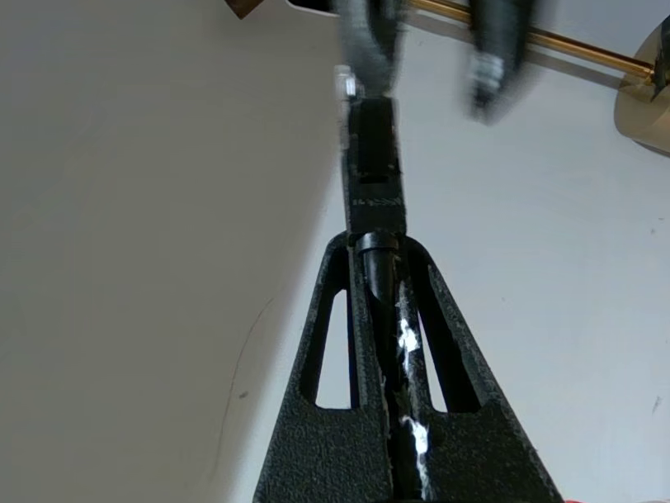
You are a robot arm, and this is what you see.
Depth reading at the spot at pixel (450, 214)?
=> That's 19.9 in.
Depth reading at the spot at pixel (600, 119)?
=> That's 22.2 in.
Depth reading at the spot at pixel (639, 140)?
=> That's 21.1 in.
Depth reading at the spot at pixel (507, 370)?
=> That's 18.3 in.
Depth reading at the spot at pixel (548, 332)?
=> That's 19.0 in.
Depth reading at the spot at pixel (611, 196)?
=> That's 21.1 in.
